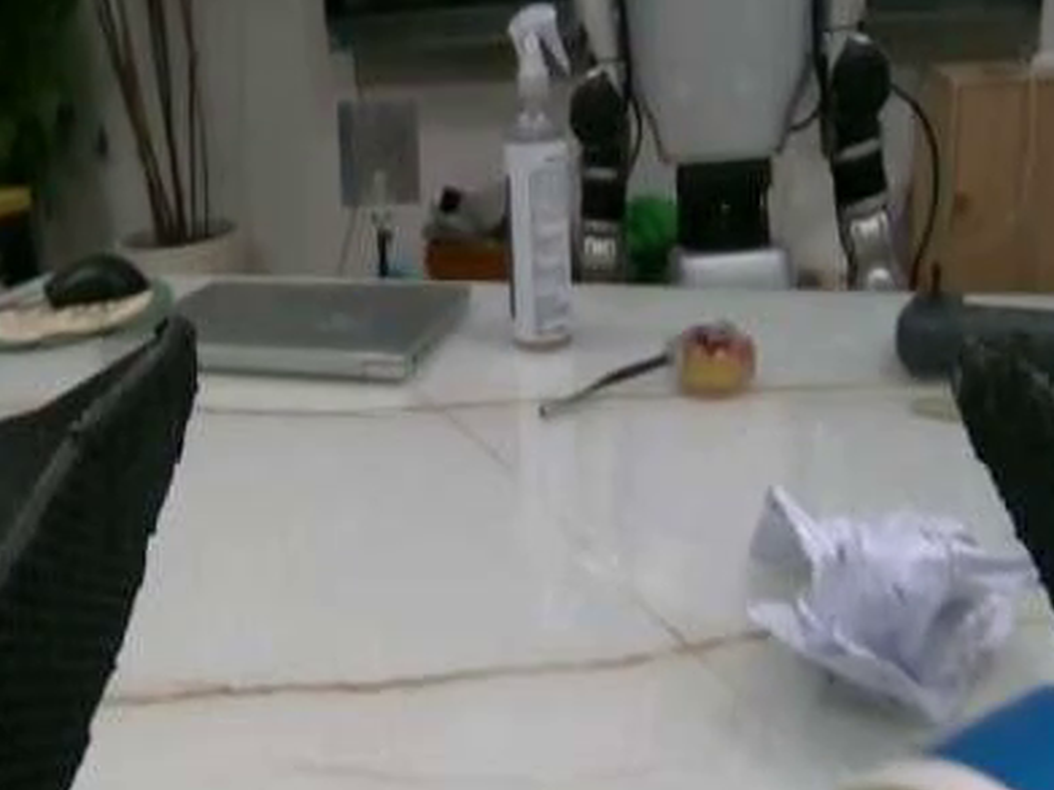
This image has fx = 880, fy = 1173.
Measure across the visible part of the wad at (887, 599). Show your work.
Real size ≈ 13.4 cm
Edge pixels: (749, 547), (1004, 643)
Apparent size = √((1004 - 749)² + (643 - 547)²) = 272 px
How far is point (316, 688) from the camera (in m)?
0.42
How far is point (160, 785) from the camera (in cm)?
37.7
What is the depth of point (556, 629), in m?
0.44
